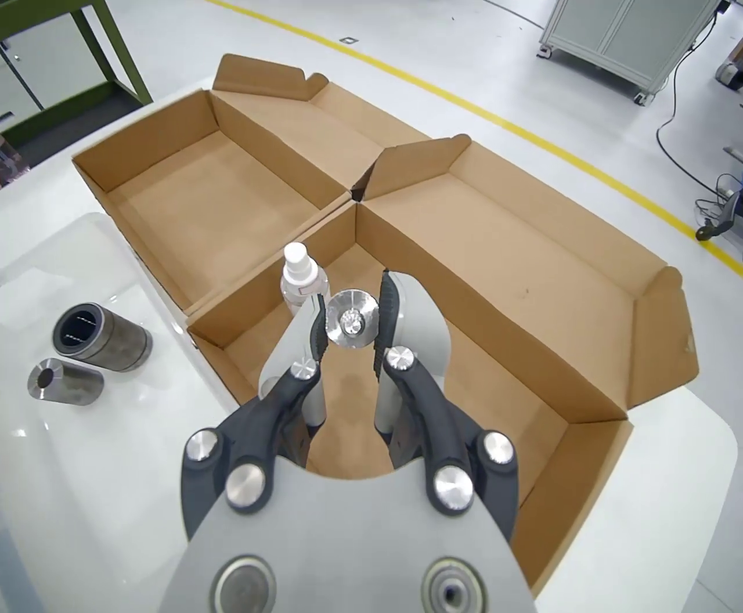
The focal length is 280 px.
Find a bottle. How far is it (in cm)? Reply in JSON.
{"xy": [302, 280], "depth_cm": 20.7}
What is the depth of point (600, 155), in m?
1.535
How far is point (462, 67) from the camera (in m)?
1.964
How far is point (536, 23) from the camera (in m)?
2.700
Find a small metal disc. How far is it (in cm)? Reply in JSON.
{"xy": [351, 326], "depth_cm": 12.6}
